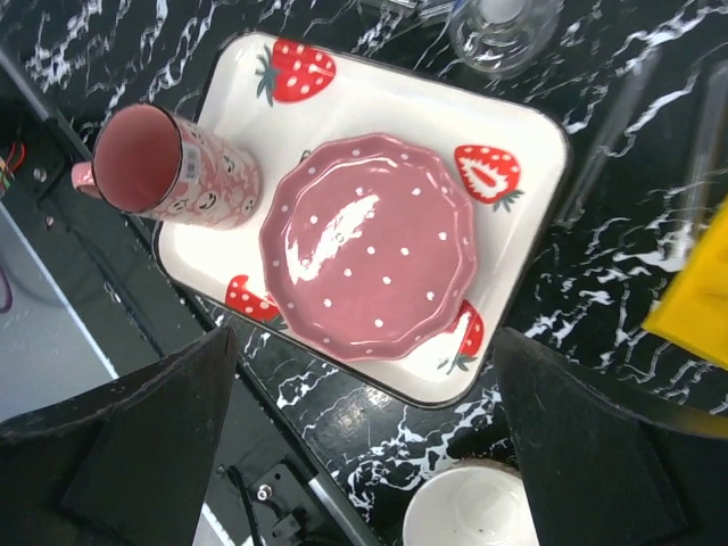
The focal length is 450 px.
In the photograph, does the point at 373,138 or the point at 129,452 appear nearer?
the point at 129,452

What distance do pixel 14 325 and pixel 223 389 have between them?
21.99 inches

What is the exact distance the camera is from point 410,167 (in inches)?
15.10

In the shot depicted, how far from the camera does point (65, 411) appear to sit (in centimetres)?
8.0

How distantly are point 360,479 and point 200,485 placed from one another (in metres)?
0.326

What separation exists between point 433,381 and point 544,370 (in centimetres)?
28.8

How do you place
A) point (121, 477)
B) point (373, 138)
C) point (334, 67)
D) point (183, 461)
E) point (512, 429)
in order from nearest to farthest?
1. point (121, 477)
2. point (183, 461)
3. point (512, 429)
4. point (373, 138)
5. point (334, 67)

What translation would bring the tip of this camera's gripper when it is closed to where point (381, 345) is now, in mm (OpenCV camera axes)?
(13, 39, 238)

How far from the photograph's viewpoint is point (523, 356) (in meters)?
0.119

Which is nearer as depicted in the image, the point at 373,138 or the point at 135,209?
the point at 135,209

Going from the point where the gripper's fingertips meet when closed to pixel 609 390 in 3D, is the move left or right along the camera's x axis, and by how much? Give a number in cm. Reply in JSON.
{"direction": "right", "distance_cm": 5.0}

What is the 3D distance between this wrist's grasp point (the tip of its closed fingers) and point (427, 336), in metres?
0.224

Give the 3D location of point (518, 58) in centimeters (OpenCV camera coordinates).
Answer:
(11.2, -16.4, 33.1)

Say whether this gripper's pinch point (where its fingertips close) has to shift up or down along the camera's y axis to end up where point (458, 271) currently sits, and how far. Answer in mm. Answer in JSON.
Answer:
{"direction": "up", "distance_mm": 25}

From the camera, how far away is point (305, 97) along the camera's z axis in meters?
0.424

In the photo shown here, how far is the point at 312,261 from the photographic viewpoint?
41.1 cm

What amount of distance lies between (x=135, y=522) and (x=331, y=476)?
0.363 m

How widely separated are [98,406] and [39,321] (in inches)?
22.03

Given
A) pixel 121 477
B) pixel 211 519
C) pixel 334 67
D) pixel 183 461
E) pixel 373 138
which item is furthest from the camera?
pixel 211 519

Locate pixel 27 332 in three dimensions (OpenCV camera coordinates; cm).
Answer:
(-41.0, 6.6, 53.0)

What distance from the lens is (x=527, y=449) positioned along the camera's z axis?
116mm

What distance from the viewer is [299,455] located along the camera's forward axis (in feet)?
1.409

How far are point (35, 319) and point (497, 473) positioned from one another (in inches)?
21.26

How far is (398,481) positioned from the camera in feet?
1.316

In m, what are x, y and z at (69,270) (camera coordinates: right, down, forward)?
(-0.345, -0.009, 0.509)

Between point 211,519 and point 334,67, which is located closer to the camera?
point 334,67

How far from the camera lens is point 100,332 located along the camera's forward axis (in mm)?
496
